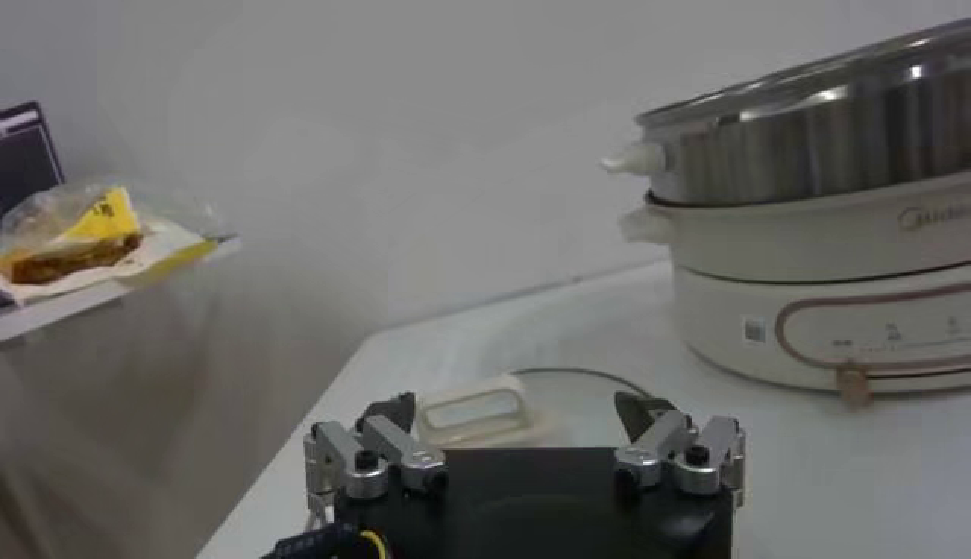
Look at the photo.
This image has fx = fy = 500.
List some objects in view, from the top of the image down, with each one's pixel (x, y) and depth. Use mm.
- stainless steel steamer pot: [894, 111], 275 mm
- white plastic handle: [639, 158], 403 mm
- white electric cooker: [813, 219], 312 mm
- white plastic handle: [644, 224], 432 mm
- plastic food bag: [61, 239], 478 mm
- white plastic handle: [498, 404], 391 mm

